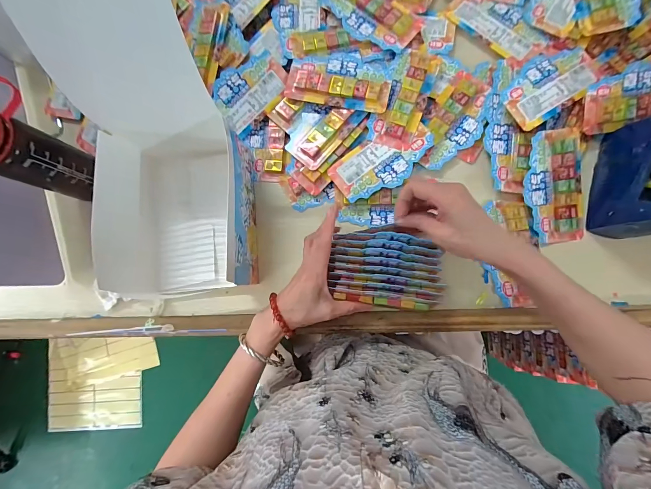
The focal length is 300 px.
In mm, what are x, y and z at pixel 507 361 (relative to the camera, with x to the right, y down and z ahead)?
(510, 327, 846)

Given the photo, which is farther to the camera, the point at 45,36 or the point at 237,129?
the point at 237,129

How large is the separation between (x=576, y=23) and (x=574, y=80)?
90 mm

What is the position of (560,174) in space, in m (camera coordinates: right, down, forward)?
(0.307, -0.091, 0.394)

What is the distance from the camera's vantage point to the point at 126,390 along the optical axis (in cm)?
107.2

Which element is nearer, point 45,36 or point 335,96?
point 45,36

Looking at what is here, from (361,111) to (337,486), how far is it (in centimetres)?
41.6

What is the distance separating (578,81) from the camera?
0.406 m

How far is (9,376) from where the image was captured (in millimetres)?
1124

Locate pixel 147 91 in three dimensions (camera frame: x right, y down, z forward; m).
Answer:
(-0.256, -0.220, 0.435)

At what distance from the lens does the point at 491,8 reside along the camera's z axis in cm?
44.0

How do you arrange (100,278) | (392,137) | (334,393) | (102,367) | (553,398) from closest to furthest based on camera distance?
(334,393) → (100,278) → (392,137) → (553,398) → (102,367)

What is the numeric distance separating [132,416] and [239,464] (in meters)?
1.079

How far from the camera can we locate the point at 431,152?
1.394 feet

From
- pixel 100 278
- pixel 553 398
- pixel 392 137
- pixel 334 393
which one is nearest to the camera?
pixel 334 393

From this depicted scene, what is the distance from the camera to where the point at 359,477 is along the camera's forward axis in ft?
0.628

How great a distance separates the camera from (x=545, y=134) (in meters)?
0.393

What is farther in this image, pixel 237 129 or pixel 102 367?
pixel 102 367

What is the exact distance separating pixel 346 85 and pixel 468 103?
175 mm

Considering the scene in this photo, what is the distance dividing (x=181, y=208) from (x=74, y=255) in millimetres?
195

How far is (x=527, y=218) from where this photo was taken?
0.409 m

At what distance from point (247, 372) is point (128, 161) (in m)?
0.315

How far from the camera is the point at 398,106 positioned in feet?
1.372
